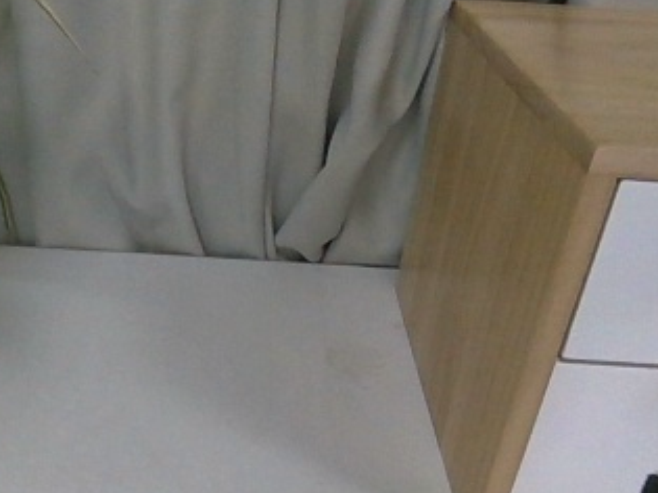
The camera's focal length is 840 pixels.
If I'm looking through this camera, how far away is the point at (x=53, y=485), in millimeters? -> It's roughly 421 millimeters from the lens.
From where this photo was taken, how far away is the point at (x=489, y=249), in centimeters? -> Its depth is about 43.7 centimeters.
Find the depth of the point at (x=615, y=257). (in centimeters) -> About 34.7 centimeters.
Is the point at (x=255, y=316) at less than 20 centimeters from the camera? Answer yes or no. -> no
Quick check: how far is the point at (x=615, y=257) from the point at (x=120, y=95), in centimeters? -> approx 37.7 centimeters
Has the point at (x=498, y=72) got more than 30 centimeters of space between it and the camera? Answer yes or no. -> yes
